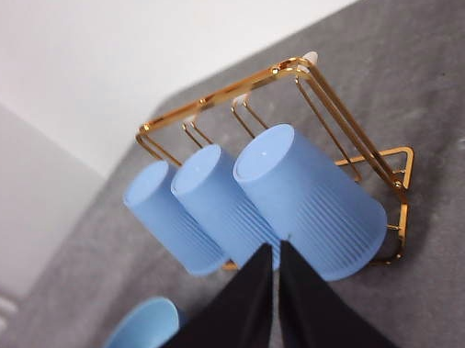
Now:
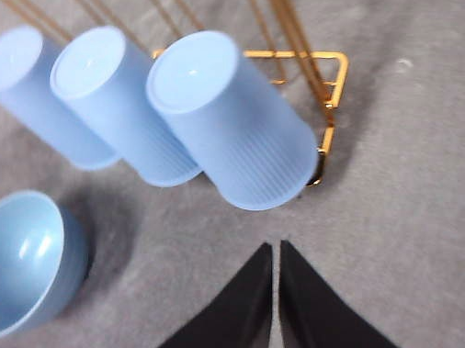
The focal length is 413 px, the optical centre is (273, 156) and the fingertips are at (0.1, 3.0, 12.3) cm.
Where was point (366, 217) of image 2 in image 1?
[450, 280]
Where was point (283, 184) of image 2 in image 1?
[355, 247]
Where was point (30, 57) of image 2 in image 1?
[159, 177]
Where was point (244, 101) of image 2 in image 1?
[303, 166]
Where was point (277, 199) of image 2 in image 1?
[353, 264]
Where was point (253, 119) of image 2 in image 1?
[313, 181]
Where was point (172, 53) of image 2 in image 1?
[251, 145]
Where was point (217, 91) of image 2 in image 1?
[279, 159]
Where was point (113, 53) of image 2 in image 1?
[213, 158]
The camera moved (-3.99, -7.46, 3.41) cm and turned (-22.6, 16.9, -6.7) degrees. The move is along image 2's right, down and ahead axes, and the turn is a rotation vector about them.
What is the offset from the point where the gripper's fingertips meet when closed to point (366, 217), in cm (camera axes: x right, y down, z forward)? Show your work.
Same point in image 1: (450, 280)
Lens distortion: small
Without the rotation = (450, 280) rotated by (22.6, -16.9, 6.7) degrees = (309, 121)
Parallax in y = 121 - 217 = -96 px
Pixels from centre = 121 - 156 = -35 px
Depth = (focal length * move down - pixels from centre * move ahead) / parallax = (413 * (-7.46) - (-35) * 3.41) / (-96) = (-3080.98 - (-119.35)) / (-96) = -2961.63 / (-96) = 30.9 cm
Right of the camera = (x - centre x) * depth / focal length = (366 - 273) * 30.9 / 413 = 7.0 cm
Down from the camera = (y - centre y) * depth / focal length = (217 - 156) * 30.9 / 413 = 4.6 cm
From the fingertips = (right, down, depth) - fingertips = (7.0, 4.6, 30.9) - (0.1, 3.0, 12.3) = (6.9, 1.6, 18.6) cm
Is that point where the fingertips would close? no
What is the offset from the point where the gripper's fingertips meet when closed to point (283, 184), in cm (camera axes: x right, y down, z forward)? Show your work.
Same point in image 1: (355, 247)
Lens distortion: small
Without the rotation = (355, 247) rotated by (22.6, -16.9, 6.7) degrees = (229, 83)
Parallax in y = 83 - 184 = -101 px
Pixels from centre = 83 - 156 = -73 px
Depth = (focal length * move down - pixels from centre * move ahead) / parallax = (413 * (-7.46) - (-73) * 3.41) / (-101) = (-3080.98 - (-248.93)) / (-101) = -2832.05 / (-101) = 28.0 cm
Right of the camera = (x - centre x) * depth / focal length = (283 - 273) * 28.0 / 413 = 0.7 cm
Down from the camera = (y - centre y) * depth / focal length = (184 - 156) * 28.0 / 413 = 1.9 cm
From the fingertips = (right, down, depth) - fingertips = (0.7, 1.9, 28.0) - (0.1, 3.0, 12.3) = (0.6, -1.1, 15.7) cm
Is that point where the fingertips would close? no
